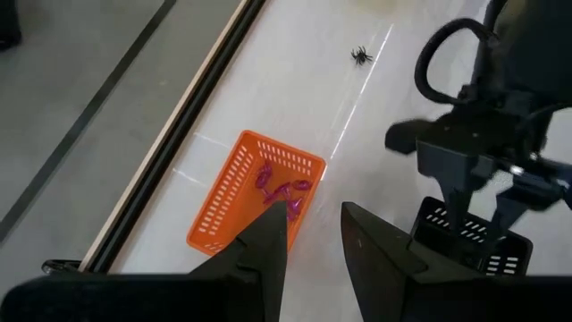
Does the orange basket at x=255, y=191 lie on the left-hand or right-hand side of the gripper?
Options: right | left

left

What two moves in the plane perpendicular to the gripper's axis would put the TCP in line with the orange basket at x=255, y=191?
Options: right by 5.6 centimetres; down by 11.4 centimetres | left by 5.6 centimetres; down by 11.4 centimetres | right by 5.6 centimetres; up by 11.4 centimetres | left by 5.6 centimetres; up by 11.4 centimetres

left by 5.6 centimetres; down by 11.4 centimetres

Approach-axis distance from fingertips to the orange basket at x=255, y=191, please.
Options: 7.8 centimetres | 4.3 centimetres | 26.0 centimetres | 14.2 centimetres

26.0 centimetres

